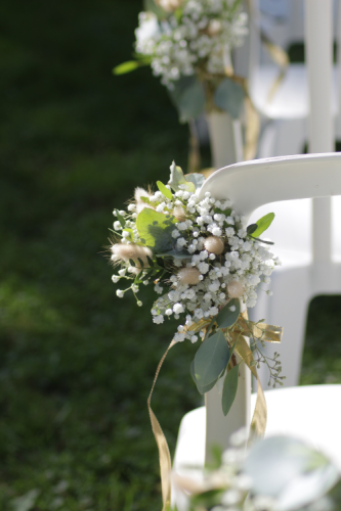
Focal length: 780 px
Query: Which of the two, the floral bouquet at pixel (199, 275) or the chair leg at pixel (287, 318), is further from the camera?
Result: the chair leg
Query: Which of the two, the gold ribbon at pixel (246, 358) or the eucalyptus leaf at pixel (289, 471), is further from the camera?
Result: the gold ribbon
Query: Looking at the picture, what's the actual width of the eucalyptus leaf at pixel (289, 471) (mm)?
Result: 48 mm
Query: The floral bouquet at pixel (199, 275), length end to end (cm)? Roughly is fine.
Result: 23 cm
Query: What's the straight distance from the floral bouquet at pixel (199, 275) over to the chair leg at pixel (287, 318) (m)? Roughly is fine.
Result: 0.54 m
